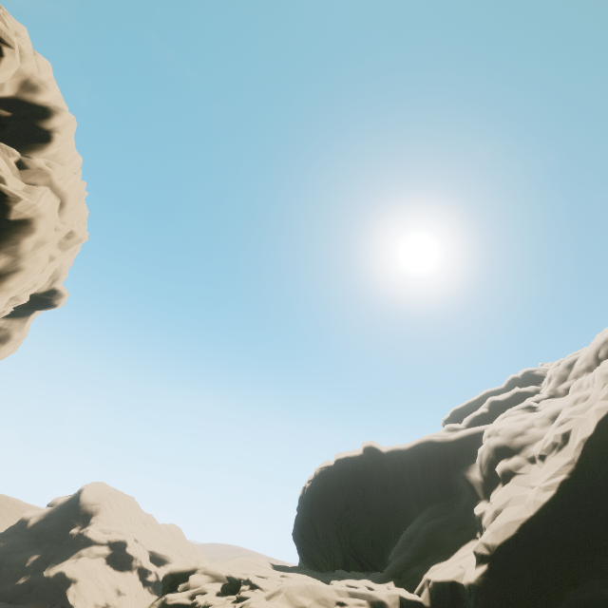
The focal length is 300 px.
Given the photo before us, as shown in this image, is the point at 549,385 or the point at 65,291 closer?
the point at 549,385

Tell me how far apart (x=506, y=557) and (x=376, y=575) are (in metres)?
12.1

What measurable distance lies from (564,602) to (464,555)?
22.0 feet

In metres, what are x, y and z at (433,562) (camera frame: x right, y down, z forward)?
(8.21, 16.39, 19.25)

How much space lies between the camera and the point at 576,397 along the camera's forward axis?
74.2ft

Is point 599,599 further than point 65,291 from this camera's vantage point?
No

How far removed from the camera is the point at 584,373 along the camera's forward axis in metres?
28.7

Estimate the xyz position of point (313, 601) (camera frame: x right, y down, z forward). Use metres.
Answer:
(0.43, 14.27, 14.56)

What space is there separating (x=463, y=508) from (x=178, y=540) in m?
85.2

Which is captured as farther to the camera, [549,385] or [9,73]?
[549,385]

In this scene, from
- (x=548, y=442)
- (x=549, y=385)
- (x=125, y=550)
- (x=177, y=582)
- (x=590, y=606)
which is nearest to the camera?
(x=590, y=606)

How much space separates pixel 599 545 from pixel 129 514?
9397cm

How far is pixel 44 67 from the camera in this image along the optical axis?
2288 cm

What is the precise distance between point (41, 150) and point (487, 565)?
40.5m

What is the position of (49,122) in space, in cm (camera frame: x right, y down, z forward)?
(-2000, -1432, 2392)

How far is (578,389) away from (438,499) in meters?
15.5

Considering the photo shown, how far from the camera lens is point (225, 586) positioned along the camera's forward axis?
1919 centimetres

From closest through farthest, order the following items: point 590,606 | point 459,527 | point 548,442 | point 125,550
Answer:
point 590,606
point 548,442
point 459,527
point 125,550

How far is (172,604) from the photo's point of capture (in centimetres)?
1969

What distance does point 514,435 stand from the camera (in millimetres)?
24094

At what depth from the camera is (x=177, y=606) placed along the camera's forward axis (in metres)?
19.6

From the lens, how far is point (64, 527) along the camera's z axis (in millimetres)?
67375

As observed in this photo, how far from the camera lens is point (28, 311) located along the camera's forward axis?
119 ft
